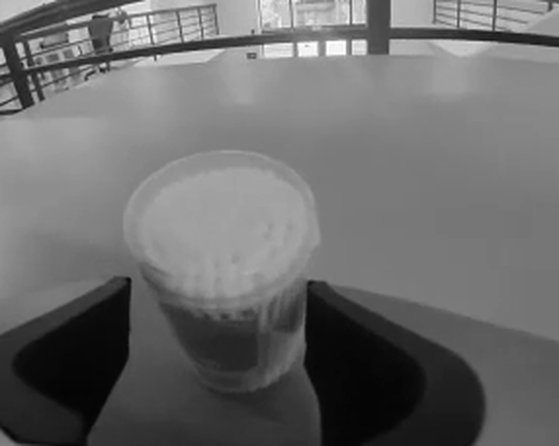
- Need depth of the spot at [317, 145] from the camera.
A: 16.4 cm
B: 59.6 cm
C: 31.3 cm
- C
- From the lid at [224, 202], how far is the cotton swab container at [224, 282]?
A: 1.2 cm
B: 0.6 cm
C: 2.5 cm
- C
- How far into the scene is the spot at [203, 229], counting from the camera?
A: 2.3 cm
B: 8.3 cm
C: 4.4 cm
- B
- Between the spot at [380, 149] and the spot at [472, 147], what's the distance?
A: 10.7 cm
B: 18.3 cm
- A
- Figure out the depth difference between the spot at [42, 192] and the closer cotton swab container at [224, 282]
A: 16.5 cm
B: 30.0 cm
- A
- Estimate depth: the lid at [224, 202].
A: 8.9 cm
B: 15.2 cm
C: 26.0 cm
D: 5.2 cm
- A
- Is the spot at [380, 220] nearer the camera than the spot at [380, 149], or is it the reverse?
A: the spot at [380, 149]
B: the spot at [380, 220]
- B
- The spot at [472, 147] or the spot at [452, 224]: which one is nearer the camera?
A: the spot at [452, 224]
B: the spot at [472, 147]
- A
